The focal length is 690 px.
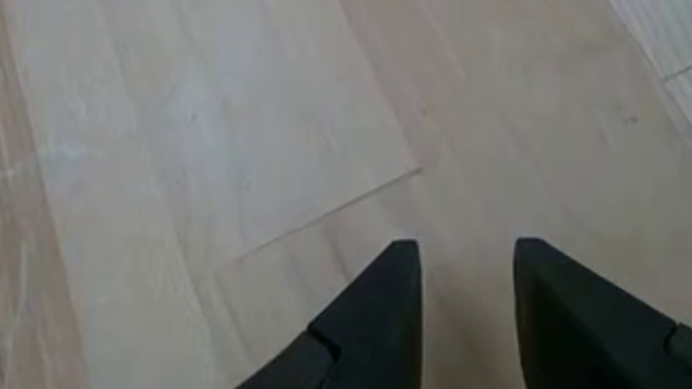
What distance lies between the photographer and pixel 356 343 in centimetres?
7.2

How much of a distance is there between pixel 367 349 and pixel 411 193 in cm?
5.4

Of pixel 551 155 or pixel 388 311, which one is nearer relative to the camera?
pixel 388 311

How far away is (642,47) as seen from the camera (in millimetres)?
119

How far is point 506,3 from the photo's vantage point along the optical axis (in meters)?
0.127

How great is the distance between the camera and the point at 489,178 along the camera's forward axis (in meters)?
0.119

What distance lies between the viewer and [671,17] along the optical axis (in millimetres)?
119

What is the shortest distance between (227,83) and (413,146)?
1.55 inches

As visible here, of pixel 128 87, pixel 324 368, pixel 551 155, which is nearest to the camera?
pixel 324 368

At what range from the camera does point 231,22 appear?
0.138m

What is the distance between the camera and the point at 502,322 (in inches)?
4.43

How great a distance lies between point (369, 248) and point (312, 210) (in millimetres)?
13

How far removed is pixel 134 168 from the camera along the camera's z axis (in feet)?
0.441

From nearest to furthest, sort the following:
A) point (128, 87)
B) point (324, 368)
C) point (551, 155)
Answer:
point (324, 368), point (551, 155), point (128, 87)

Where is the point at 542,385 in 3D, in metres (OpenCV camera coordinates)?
(0.026, 0.025, 0.089)

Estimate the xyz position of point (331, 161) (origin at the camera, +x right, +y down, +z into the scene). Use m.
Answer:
(-0.002, -0.006, 0.126)

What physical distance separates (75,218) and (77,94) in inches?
1.03

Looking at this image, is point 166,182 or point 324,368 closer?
point 324,368

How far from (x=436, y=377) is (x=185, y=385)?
0.141 ft

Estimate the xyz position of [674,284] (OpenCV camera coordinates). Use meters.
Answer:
(0.053, 0.015, 0.108)

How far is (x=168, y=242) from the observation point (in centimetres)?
12.9

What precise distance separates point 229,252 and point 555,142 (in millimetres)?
61
